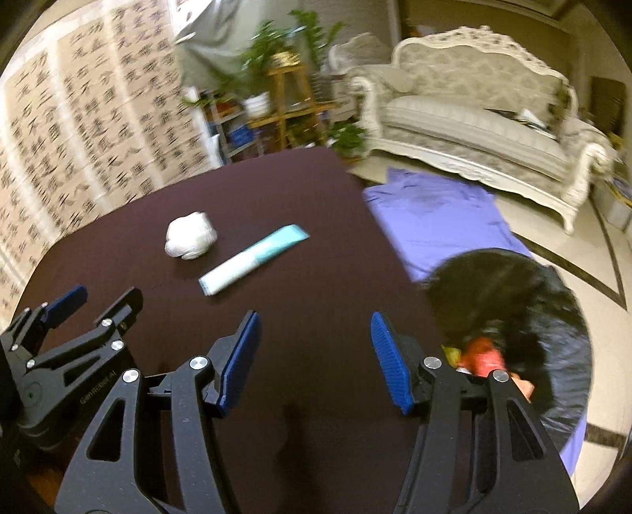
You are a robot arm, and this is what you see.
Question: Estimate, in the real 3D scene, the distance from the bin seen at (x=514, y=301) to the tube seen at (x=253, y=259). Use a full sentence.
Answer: Taking depth into account, the bin seen at (x=514, y=301) and the tube seen at (x=253, y=259) are 34.8 centimetres apart.

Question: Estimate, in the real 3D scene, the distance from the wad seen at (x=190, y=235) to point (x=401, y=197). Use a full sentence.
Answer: Taking depth into account, the wad seen at (x=190, y=235) and point (x=401, y=197) are 127.7 centimetres apart.

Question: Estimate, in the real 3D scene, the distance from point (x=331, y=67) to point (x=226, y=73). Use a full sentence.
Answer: Taking depth into account, point (x=331, y=67) and point (x=226, y=73) are 201.3 centimetres apart.

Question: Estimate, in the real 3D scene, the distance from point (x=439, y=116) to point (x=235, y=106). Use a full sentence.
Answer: Taking depth into account, point (x=439, y=116) and point (x=235, y=106) are 126.3 centimetres apart.

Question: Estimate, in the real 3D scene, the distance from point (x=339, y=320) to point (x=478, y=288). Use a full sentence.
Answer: Taking depth into account, point (x=339, y=320) and point (x=478, y=288) are 24.4 centimetres apart.

